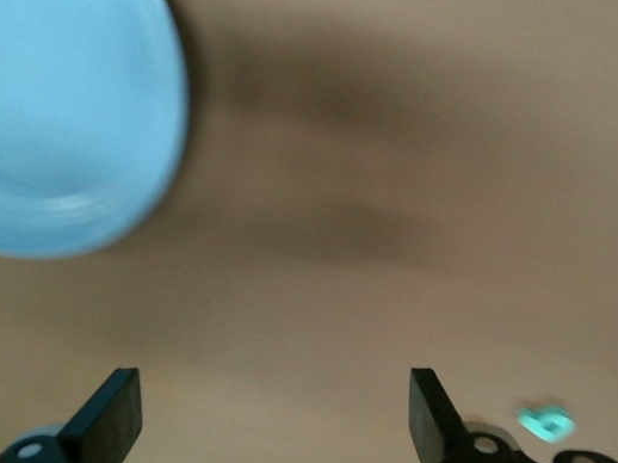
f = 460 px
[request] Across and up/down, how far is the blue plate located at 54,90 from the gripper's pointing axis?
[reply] left 0.11 m / up 0.11 m
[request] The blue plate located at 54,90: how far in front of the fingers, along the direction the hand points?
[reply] approximately 0.07 m
